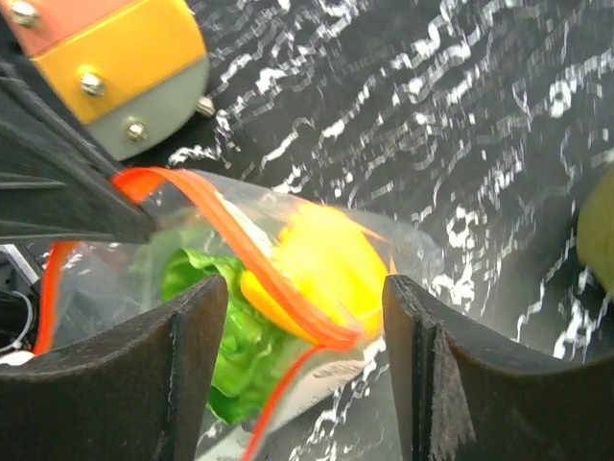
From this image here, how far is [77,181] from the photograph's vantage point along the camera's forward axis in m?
0.159

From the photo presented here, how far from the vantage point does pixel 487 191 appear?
422mm

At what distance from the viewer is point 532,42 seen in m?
0.482

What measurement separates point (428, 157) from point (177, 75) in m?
0.282

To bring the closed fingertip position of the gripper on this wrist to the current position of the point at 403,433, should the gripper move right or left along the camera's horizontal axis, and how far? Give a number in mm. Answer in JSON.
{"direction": "right", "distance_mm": 27}

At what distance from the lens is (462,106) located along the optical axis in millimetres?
467

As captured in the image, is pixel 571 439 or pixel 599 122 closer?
pixel 571 439

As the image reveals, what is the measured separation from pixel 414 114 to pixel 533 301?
0.786ft

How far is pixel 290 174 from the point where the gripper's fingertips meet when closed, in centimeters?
34.1

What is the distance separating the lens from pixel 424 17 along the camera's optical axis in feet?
1.740

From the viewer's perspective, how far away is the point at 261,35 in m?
0.576

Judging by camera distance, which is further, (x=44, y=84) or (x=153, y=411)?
(x=44, y=84)

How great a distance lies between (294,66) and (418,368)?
0.512m

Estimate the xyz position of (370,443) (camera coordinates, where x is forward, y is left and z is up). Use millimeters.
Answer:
(355, -56, -185)

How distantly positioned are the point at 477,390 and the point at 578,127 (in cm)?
47.2

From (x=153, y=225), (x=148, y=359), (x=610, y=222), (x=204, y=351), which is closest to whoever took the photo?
(x=148, y=359)

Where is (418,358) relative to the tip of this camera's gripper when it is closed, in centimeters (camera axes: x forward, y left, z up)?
(-5.6, -2.7, -1.1)

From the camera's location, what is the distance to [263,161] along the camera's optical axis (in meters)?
0.493

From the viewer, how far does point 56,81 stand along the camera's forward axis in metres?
0.390

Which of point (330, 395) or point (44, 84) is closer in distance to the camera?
point (44, 84)

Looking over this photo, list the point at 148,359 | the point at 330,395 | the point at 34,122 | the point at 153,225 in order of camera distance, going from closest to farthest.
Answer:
the point at 148,359, the point at 34,122, the point at 153,225, the point at 330,395

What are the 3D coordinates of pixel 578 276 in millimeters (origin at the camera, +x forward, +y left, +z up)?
(371, -253, -42)

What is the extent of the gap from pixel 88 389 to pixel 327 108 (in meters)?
0.480

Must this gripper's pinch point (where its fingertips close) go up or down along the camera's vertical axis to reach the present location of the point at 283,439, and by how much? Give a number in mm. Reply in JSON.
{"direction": "down", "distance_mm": 169}

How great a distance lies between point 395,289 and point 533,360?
2.25 inches

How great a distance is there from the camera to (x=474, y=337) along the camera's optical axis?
0.279ft

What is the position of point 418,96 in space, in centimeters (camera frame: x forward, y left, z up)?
(48.5, -13.2, 15.8)
